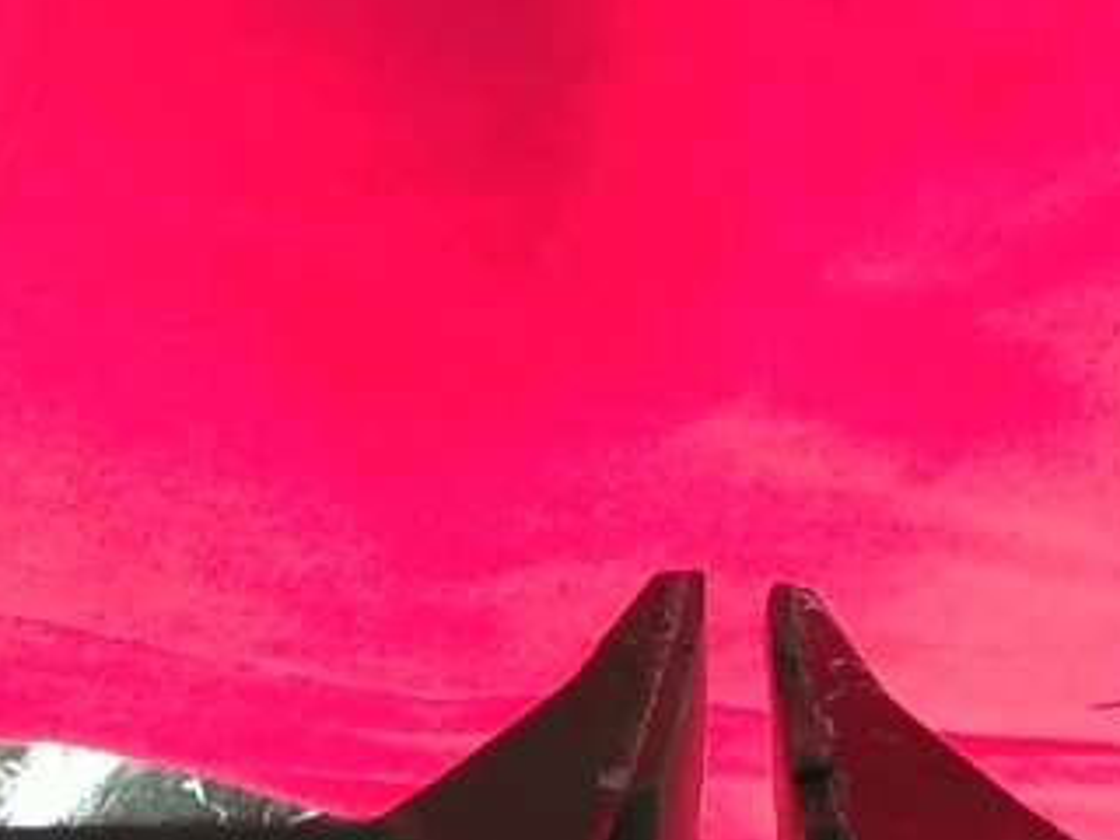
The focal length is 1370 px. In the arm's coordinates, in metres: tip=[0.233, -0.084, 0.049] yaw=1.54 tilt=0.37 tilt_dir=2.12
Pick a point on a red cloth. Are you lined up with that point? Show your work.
Red cloth: pixel (341, 166)
Spot straight below the gripper: (652, 414)
Error right in the picture ≈ -0.032 m
Error up in the picture ≈ 0.040 m
Picture right, in the arm's axes = (cos(yaw), sin(yaw)) = (cos(1.54), sin(1.54)) = (0.031, 1.000)
Picture up, in the arm's axes = (-sin(yaw), cos(yaw)) = (-1.000, 0.031)
Move = error right * picture right + error up * picture up = -0.032 * (0.031, 1.000) + 0.040 * (-1.000, 0.031) = (-0.041, -0.031) m
Goal = tip + move = (0.233, -0.084) + (-0.041, -0.031) = (0.192, -0.115) m
Length of the move = sqrt((-0.041)^2 + (-0.031)^2) = 0.051 m
Lined up (within 0.02 m)? 0.051 >= 0.02, so no
